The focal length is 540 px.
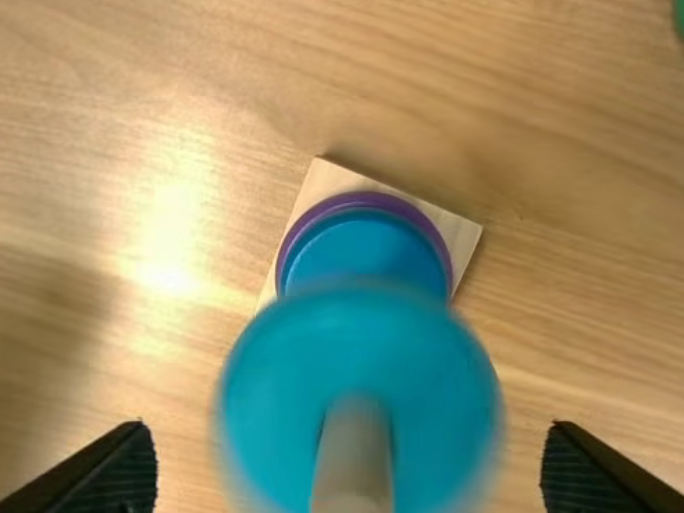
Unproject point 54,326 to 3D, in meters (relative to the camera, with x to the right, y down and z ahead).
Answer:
(-0.152, 0.037, 0.286)

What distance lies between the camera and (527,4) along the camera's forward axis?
0.784 feet

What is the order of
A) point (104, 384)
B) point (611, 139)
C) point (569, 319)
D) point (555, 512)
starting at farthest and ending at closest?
point (104, 384) → point (569, 319) → point (611, 139) → point (555, 512)

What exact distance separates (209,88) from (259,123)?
2.8 cm

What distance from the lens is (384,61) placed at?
24.8 cm

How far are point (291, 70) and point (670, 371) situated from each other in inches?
9.56

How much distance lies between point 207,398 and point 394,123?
0.173 m

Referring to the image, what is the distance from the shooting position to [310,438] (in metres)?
0.125

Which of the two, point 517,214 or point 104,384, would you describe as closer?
point 517,214

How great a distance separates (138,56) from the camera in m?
0.253

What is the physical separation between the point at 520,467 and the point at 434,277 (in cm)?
15.3

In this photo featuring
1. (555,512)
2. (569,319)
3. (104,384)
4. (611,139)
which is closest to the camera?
(555,512)

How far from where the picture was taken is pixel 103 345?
287 mm

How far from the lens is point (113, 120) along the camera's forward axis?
0.260 meters

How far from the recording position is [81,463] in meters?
0.075

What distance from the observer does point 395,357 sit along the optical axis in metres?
0.122

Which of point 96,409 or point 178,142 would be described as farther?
point 96,409

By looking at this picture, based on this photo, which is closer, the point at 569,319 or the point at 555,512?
the point at 555,512

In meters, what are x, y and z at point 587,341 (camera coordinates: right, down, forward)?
(0.125, 0.043, 0.272)

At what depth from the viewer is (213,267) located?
27.4 cm

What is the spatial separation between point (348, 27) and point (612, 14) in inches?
4.67

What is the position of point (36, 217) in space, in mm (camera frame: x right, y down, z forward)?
(-155, -20, 273)

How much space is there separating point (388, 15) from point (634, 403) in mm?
231
